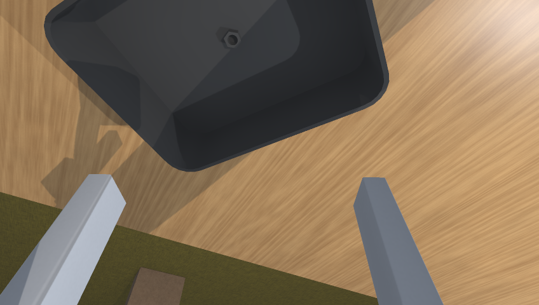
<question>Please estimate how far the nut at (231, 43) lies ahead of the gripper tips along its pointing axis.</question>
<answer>Around 4.9 inches.</answer>
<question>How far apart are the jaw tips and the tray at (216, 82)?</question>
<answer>Around 5.3 inches.</answer>
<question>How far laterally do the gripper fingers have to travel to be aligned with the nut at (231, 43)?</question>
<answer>Left: 0.6 inches.</answer>
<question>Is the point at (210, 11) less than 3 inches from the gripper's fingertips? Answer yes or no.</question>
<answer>No.</answer>
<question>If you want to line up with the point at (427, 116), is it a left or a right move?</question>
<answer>Right.</answer>
